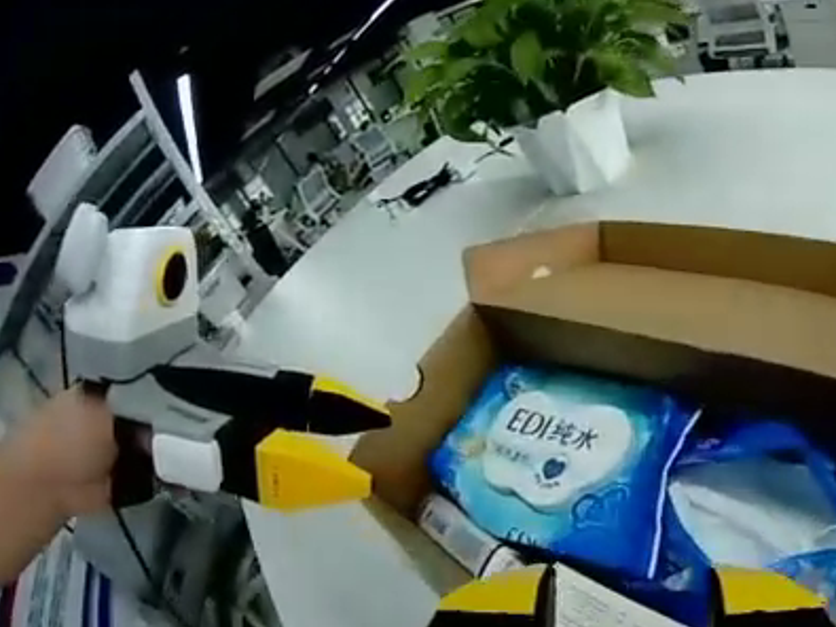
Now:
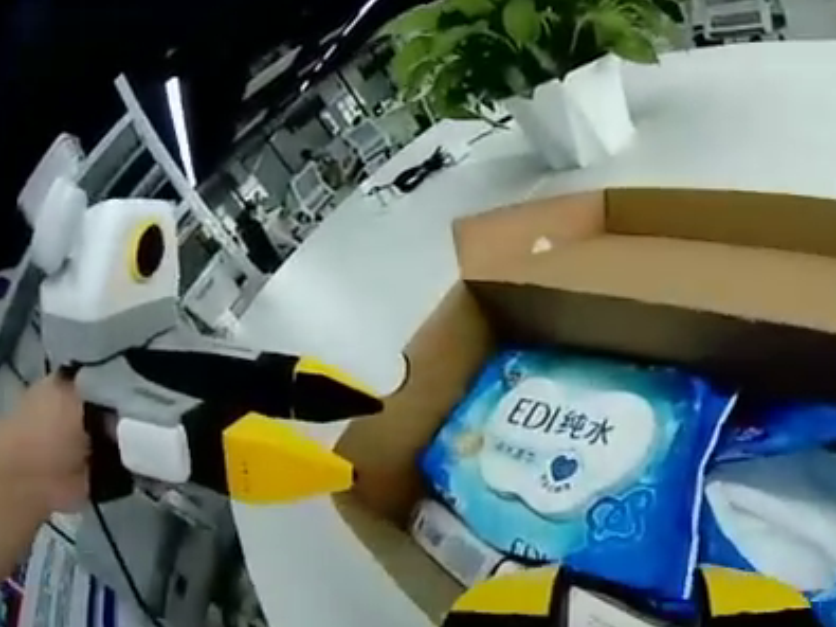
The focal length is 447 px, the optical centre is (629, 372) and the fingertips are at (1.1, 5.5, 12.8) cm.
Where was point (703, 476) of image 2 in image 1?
[667, 477]
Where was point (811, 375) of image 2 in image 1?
[762, 396]
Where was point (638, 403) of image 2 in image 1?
[618, 415]
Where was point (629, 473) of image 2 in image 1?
[608, 474]
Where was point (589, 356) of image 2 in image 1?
[578, 374]
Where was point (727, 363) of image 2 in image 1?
[692, 384]
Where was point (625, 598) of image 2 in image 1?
[601, 577]
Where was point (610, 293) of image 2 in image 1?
[596, 323]
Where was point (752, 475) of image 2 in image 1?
[708, 478]
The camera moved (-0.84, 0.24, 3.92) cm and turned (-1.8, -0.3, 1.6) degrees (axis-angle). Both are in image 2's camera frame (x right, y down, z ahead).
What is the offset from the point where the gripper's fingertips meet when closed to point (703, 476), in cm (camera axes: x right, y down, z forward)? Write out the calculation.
Match in image 1: (667, 477)
Lens distortion: small
Without the rotation = (667, 477) rotated by (1.8, 0.3, -1.6) degrees = (672, 461)
Disparity in x = 672 - 703 = -31 px
Pixels from centre = 672 - 629 = 43 px
Depth = (focal length * move right - pixels from centre * move ahead) / disparity = (447 * (-0.84) - 43 * 3.92) / (-31) = (-375.48 - 168.56) / (-31) = -544.04 / (-31) = 17.5 cm
Right of the camera ~ 3.0 cm
Down from the camera ~ 4.2 cm
From the fingertips = (right, down, depth) - fingertips = (3.0, 4.2, 17.5) - (1.1, 5.5, 12.8) = (1.9, -1.3, 4.7) cm
Would closing now pinch that exact spot? no
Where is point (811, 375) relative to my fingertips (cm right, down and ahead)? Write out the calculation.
Match in image 1: (762, 396)
Lens distortion: too large to triangulate
Depth ~ 16.7 cm
Right of the camera ~ 7.2 cm
Down from the camera ~ 0.2 cm
From the fingertips = (right, down, depth) - fingertips = (7.2, 0.2, 16.7) - (1.1, 5.5, 12.8) = (6.1, -5.3, 3.9) cm
Would closing now pinch that exact spot? no
